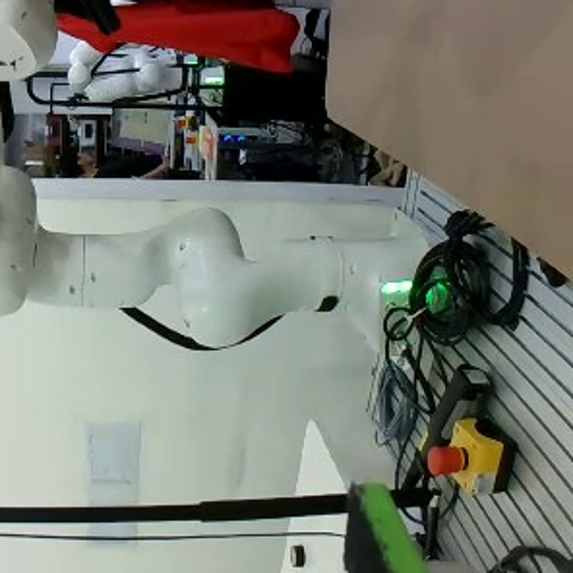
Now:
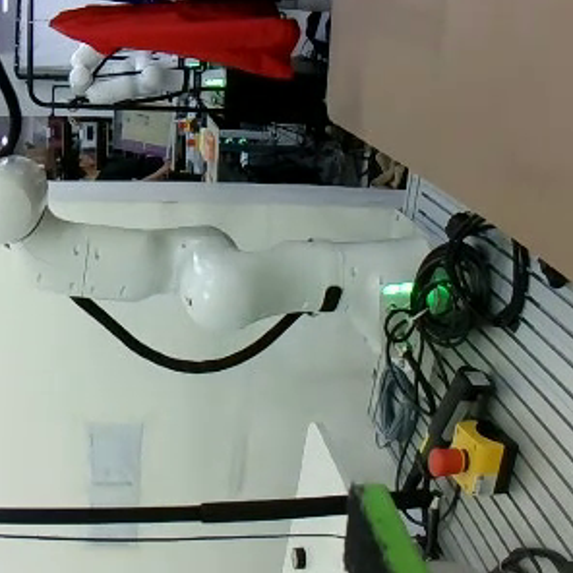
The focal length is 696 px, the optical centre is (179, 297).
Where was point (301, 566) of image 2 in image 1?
[299, 564]
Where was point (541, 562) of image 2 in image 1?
[540, 561]
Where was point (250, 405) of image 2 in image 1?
[249, 403]
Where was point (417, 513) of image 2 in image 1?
[416, 512]
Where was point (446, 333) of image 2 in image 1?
[445, 332]
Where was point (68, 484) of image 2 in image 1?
[67, 483]
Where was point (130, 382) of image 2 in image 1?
[129, 380]
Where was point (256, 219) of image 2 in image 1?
[255, 218]
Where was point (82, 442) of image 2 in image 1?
[81, 440]
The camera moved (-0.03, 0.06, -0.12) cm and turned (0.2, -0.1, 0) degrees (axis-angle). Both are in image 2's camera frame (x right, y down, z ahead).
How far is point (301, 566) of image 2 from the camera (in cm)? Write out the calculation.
Same point in image 1: (299, 564)
Lens distortion: too large to triangulate
Depth by eye ≈ 137.7 cm
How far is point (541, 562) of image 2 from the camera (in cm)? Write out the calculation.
Same point in image 1: (540, 561)
Lens distortion: too large to triangulate
Depth by eye ≈ 71.1 cm
